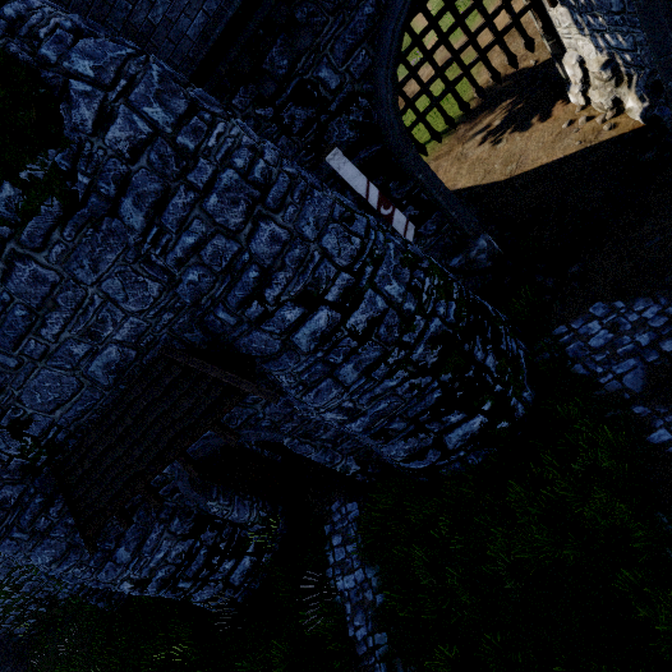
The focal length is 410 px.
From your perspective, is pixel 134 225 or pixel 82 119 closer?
pixel 82 119

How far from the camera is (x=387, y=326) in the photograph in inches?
268

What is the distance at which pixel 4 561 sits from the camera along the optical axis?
659 inches

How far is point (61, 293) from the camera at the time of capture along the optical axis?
6.10 m

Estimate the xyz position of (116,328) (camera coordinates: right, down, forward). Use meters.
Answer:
(-3.69, -0.13, 6.69)

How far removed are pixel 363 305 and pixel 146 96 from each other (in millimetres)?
4115

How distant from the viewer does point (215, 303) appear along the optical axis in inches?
255

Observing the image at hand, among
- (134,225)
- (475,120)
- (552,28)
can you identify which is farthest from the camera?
(475,120)

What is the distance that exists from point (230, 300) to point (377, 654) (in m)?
7.71

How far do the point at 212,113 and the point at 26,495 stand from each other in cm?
892

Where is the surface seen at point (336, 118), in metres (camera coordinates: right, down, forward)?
(0.00, -4.46, 8.19)

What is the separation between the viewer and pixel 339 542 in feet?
34.4

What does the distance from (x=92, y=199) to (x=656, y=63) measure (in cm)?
1116

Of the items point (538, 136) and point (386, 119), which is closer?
point (386, 119)

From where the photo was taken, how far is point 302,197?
618cm

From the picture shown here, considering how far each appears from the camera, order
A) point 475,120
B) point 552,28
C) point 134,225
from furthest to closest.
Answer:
point 475,120, point 552,28, point 134,225

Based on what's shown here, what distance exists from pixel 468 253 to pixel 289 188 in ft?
19.7

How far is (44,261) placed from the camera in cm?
573

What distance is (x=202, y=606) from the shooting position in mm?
11997

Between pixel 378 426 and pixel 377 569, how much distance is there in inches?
143

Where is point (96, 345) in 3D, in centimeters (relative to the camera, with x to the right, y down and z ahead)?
(-413, 15, 684)

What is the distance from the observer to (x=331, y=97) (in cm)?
793
